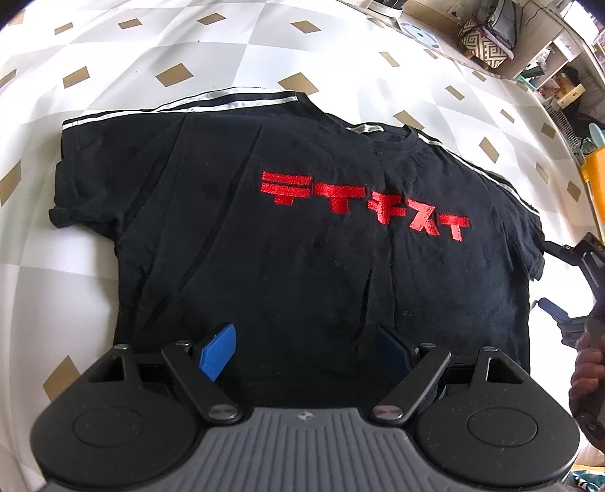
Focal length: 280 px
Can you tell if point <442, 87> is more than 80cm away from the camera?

no

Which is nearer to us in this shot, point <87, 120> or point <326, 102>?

The closer one is point <87, 120>.

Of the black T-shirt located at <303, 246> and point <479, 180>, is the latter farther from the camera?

yes

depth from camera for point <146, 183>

I'd estimate 19cm.

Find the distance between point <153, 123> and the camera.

Looks like 21cm.

